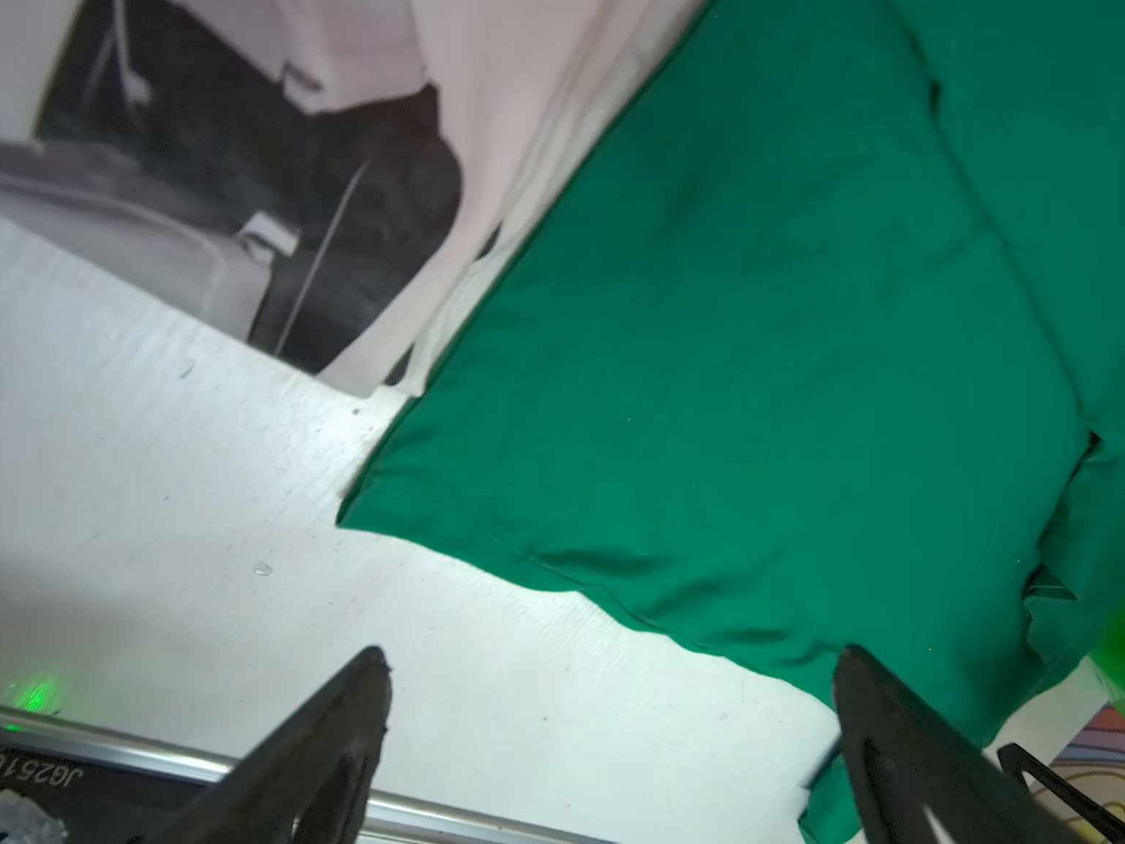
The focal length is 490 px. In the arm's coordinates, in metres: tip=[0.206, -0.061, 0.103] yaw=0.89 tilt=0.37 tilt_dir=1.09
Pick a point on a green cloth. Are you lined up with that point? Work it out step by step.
Green cloth: at (789, 366)
Spot straight below the gripper: (509, 446)
Error right in the picture: about 0.122 m
Error up in the picture: about 0.014 m
Picture right, in the arm's axes = (cos(yaw), sin(yaw)) = (cos(0.89), sin(0.89)) = (0.629, 0.777)
Picture up, in the arm's axes = (-sin(yaw), cos(yaw)) = (-0.777, 0.629)
Move = error right * picture right + error up * picture up = 0.122 * (0.629, 0.777) + 0.014 * (-0.777, 0.629) = (0.066, 0.104) m
New position = tip + move = (0.206, -0.061) + (0.066, 0.104) = (0.272, 0.043) m
Distance to move = sqrt(0.066^2 + 0.104^2) = 0.123 m
Lined up (within 0.02 m)? 0.123 >= 0.02, so no
